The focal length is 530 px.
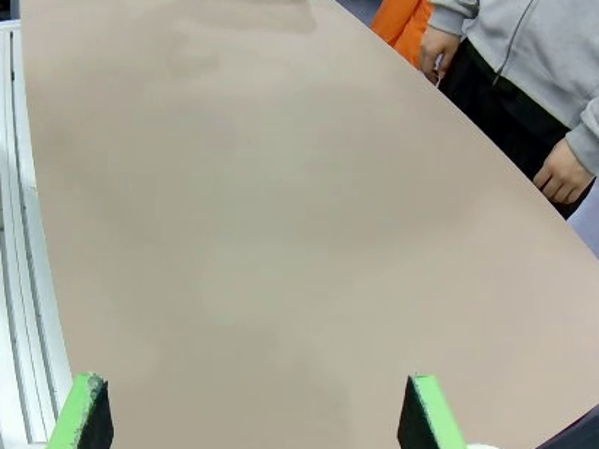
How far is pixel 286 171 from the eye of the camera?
0.549 metres

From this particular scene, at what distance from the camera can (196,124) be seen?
0.573 metres

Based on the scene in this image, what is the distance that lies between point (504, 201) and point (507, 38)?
0.430 meters

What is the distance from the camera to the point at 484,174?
0.652m

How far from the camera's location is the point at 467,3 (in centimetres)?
98.1

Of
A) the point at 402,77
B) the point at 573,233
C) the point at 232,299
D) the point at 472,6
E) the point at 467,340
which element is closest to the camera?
the point at 232,299

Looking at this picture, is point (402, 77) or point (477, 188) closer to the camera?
point (477, 188)

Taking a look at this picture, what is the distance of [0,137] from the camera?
2.285ft

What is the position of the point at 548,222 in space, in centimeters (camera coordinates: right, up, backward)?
(31.5, 0.6, -61.8)

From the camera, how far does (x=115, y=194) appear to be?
464mm

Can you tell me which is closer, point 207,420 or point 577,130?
point 207,420

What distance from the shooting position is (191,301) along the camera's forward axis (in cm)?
40.1

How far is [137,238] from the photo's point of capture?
43.2cm

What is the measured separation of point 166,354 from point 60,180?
21.2 cm

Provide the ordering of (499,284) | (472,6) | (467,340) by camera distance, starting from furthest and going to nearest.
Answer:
(472,6), (499,284), (467,340)

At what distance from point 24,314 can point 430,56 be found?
0.925 m

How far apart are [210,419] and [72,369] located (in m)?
0.102

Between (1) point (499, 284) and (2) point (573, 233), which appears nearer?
(1) point (499, 284)

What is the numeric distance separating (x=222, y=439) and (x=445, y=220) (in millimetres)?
344

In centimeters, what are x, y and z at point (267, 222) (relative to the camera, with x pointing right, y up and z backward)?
(-2.9, 0.2, -48.6)

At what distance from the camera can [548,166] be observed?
2.837 feet

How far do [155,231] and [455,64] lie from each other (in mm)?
819

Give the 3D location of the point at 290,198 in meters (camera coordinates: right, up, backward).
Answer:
(-0.008, 0.025, -0.518)
